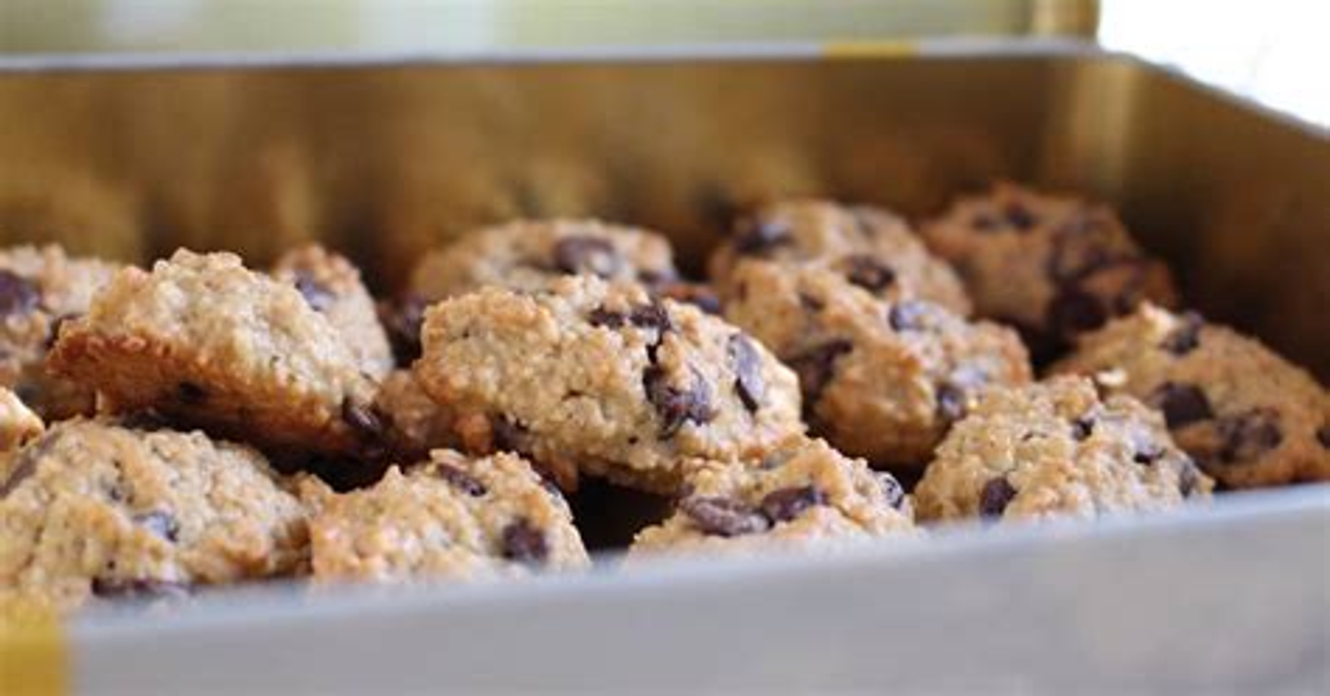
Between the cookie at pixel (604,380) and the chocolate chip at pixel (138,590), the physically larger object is the cookie.
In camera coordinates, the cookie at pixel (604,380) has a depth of 34 cm.
